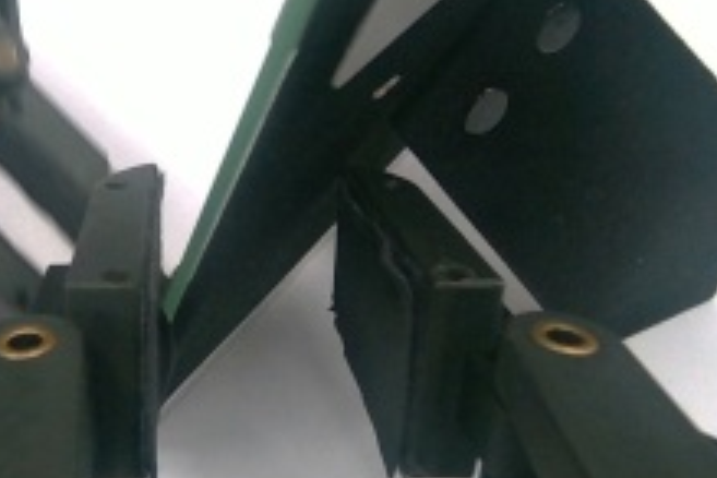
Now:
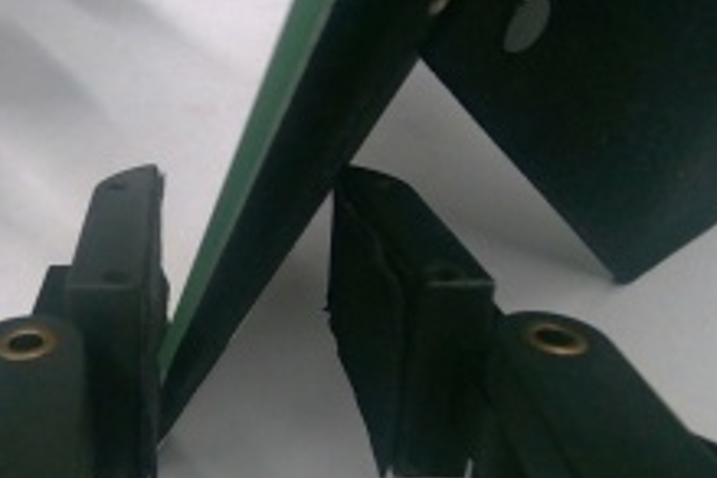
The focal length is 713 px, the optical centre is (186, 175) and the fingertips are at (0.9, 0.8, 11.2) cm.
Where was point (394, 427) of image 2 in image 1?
[401, 428]
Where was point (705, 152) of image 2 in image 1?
[673, 244]
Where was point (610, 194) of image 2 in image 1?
[568, 270]
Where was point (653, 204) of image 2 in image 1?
[611, 285]
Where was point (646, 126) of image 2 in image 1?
[603, 212]
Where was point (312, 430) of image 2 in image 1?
[318, 436]
